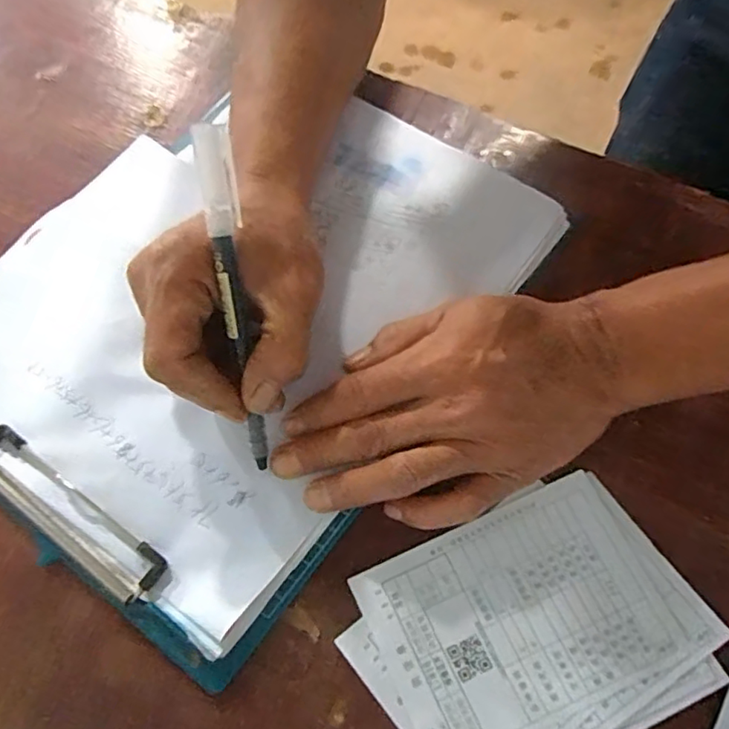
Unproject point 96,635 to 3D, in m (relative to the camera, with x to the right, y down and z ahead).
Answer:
(-0.128, 0.129, 0.260)

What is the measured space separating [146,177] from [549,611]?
0.328 metres

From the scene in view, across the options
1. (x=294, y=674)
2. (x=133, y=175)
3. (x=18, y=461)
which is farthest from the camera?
(x=133, y=175)

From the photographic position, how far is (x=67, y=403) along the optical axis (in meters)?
0.300

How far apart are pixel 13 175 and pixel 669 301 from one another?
0.378 m

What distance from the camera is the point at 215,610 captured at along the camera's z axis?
10.06 inches

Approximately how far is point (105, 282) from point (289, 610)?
0.677 feet

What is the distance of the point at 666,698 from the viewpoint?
25.2cm

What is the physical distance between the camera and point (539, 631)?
0.265 metres

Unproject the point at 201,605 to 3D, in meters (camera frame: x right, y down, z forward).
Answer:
(-0.076, 0.111, 0.257)

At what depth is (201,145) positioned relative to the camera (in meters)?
0.238

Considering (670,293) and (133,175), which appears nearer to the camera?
(670,293)

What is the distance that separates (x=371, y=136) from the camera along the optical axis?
0.373 meters

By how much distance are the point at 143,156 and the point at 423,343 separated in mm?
219

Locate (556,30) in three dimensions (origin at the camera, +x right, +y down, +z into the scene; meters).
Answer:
(0.413, -0.716, 1.407)

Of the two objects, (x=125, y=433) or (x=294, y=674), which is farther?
(x=125, y=433)

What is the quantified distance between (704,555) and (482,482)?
117mm

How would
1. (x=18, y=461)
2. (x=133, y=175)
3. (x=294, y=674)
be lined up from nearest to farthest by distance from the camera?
(x=294, y=674)
(x=18, y=461)
(x=133, y=175)

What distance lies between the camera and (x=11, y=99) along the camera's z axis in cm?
39.7

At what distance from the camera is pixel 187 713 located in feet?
0.817

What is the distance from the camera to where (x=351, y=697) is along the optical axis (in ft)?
0.829

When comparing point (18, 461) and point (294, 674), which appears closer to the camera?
point (294, 674)

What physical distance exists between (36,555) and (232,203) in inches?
7.69
